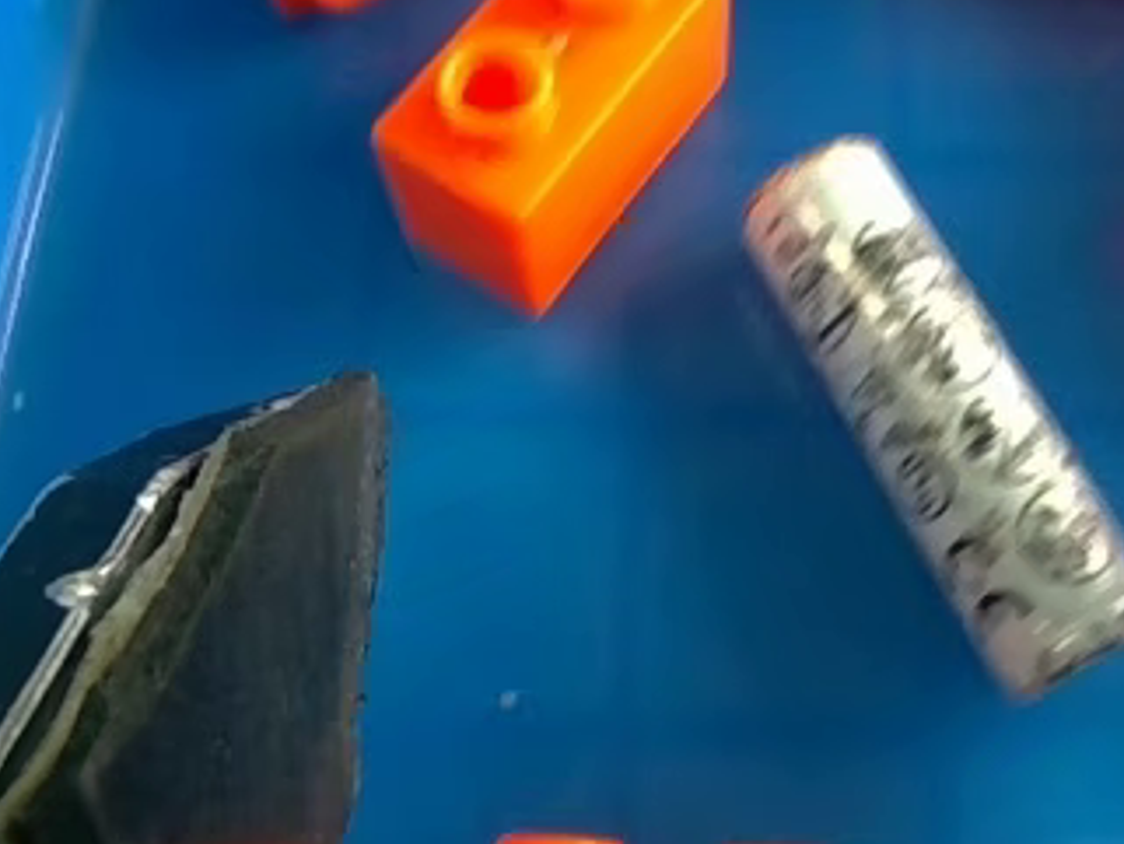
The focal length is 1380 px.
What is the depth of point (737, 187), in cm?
15.4
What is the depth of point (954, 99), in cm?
16.0
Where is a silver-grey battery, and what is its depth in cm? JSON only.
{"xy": [989, 485], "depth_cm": 12.4}
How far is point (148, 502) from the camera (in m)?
0.071
